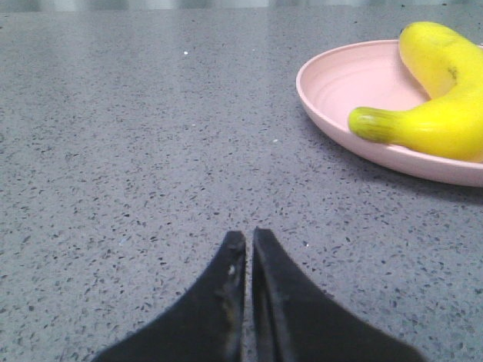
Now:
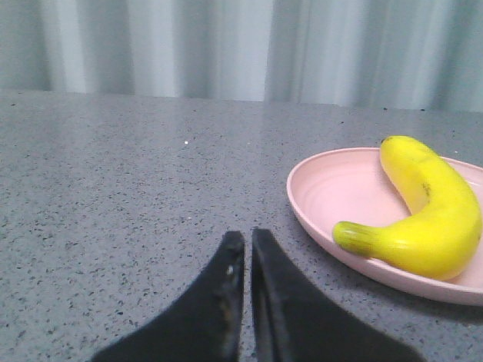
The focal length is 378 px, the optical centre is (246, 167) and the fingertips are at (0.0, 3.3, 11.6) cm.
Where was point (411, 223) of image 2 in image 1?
[438, 104]
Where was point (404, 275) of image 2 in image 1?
[428, 159]
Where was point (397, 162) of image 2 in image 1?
[418, 49]
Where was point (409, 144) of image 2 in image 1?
[432, 29]
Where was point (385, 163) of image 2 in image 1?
[405, 53]
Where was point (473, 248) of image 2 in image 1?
out of view
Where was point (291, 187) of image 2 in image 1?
[301, 84]
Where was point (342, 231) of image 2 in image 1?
[359, 117]
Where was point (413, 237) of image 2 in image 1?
[439, 118]
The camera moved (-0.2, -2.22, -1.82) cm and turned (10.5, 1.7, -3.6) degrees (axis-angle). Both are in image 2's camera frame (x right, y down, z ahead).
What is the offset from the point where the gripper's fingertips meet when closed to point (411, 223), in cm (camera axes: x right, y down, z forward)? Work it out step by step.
Match in image 1: (438, 104)
Lens distortion: small
With the camera's turn undone = (438, 104) rotated by (-10.5, -1.7, 3.6) degrees = (423, 186)
Shift in y = 186 - 223 = -37 px
Pixels from centre = 186 - 167 = 19 px
Depth = (focal length * move down - pixels from centre * move ahead) / shift = (378 * (-2.22) - 19 * (-1.82)) / (-37) = (-839.16 - (-34.58)) / (-37) = -804.58 / (-37) = 21.7 cm
Right of the camera = (x - centre x) * depth / focal length = (411 - 246) * 21.7 / 378 = 9.5 cm
Down from the camera = (y - centre y) * depth / focal length = (223 - 167) * 21.7 / 378 = 3.2 cm
From the fingertips = (right, down, depth) - fingertips = (9.5, 3.2, 21.7) - (0.0, 3.3, 11.6) = (9.5, -0.1, 10.1) cm
Between the fingers? no
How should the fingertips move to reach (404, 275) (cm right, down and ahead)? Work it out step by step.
Match in image 1: (428, 159)
Lens distortion: small
With the camera's turn undone = (428, 159) rotated by (-10.5, -1.7, 3.6) degrees = (415, 240)
Shift in y = 240 - 275 = -35 px
Pixels from centre = 240 - 167 = 73 px
Depth = (focal length * move down - pixels from centre * move ahead) / shift = (378 * (-2.22) - 73 * (-1.82)) / (-35) = (-839.16 - (-132.86)) / (-35) = -706.3 / (-35) = 20.2 cm
Right of the camera ≈ 8.3 cm
Down from the camera ≈ 5.7 cm
From the fingertips = (right, down, depth) - fingertips = (8.3, 5.7, 20.2) - (0.0, 3.3, 11.6) = (8.3, 2.4, 8.6) cm
Between the fingers? no
